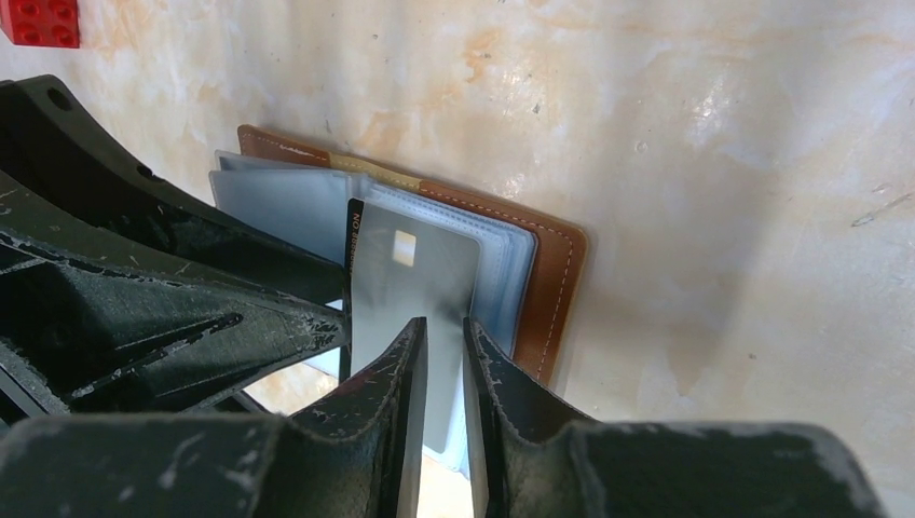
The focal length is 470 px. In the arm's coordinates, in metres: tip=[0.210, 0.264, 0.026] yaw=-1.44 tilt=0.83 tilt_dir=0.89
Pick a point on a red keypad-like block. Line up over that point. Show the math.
Red keypad-like block: pixel (39, 22)
Spot straight below the gripper: (456, 320)
Gap right in the image ≈ -0.289 m
Gap up in the image ≈ 0.116 m
Image right, in the arm's axes = (cos(yaw), sin(yaw)) = (cos(-1.44), sin(-1.44)) = (0.130, -0.991)
Image up, in the arm's axes = (-sin(yaw), cos(yaw)) = (0.991, 0.130)
Move = gap right * image right + gap up * image up = -0.289 * (0.130, -0.991) + 0.116 * (0.991, 0.130) = (0.077, 0.301) m
Goal = tip + move = (0.210, 0.264) + (0.077, 0.301) = (0.287, 0.565) m
Distance to move = sqrt(0.077^2 + 0.301^2) = 0.311 m
Lined up to begin with (within 0.02 m)? 0.311 >= 0.02, so no
